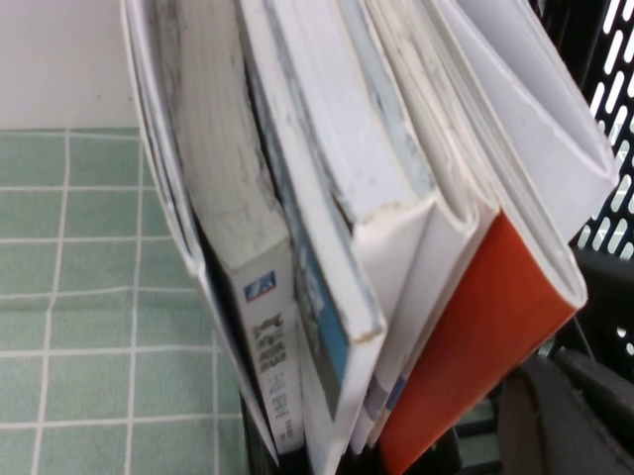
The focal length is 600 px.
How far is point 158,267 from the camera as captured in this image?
41.2cm

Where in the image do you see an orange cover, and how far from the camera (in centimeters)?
(486, 327), 12.0 centimeters

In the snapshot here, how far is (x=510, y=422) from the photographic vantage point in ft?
0.360

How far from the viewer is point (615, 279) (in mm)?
395

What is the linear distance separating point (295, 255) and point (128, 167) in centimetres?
37.2

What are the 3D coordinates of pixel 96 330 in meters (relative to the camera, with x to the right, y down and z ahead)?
(-0.139, 0.054, 0.378)

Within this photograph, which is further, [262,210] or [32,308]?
[32,308]

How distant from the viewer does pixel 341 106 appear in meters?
0.096

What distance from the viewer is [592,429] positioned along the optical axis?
0.085 m

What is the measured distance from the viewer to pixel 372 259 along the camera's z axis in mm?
96

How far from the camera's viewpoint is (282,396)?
19.3cm

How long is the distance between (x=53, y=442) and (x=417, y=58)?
325 millimetres

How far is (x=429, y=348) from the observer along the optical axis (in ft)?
0.511

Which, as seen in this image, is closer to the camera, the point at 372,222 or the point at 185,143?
the point at 372,222

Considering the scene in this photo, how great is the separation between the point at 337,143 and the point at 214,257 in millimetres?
34

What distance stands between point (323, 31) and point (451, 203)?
0.124 ft

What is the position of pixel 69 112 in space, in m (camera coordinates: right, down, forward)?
(-0.179, -0.094, 0.436)

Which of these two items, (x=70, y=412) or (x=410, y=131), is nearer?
(x=410, y=131)
